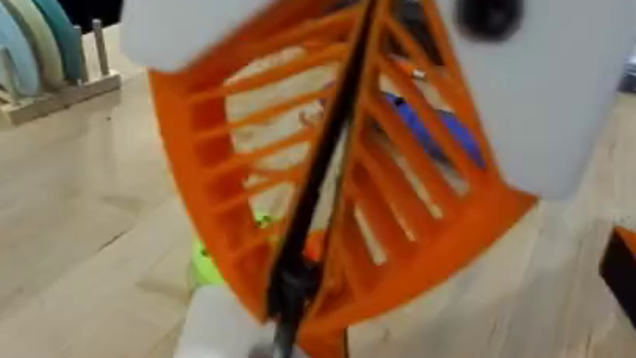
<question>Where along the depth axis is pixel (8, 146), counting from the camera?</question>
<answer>Estimated at 52.2cm.</answer>
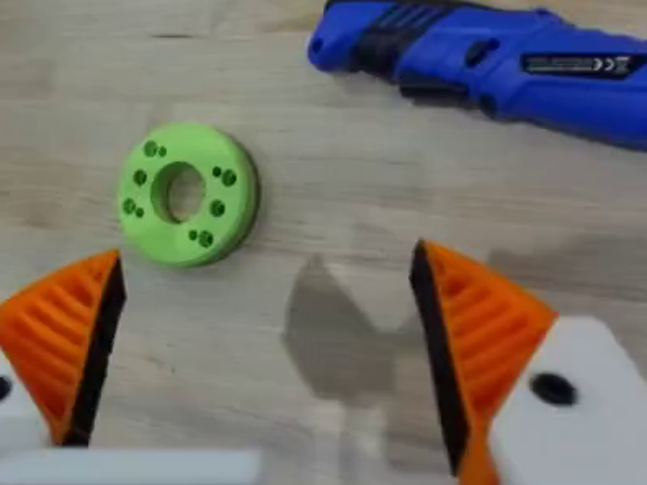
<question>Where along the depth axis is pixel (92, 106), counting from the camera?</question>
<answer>Estimated at 39.6cm.</answer>
